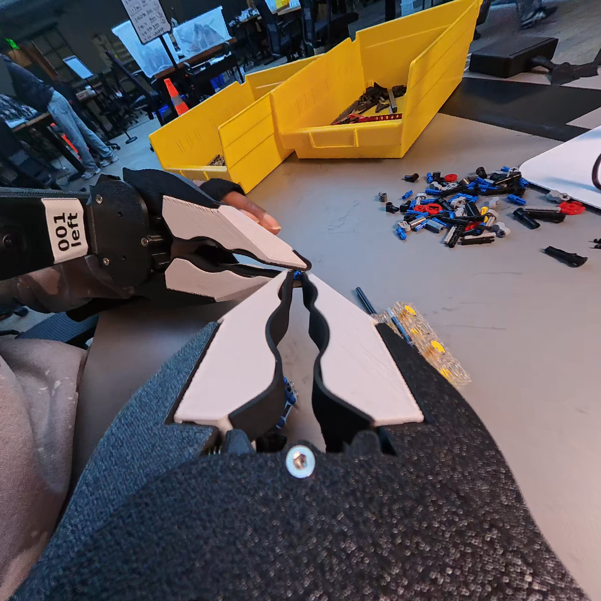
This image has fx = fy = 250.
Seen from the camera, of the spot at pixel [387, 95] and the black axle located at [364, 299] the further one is the spot at pixel [387, 95].
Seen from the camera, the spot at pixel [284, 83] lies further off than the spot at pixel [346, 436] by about 0.32 m.
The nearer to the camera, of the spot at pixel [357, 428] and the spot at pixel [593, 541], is the spot at pixel [357, 428].
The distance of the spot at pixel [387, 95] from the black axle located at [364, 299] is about 0.50 m.
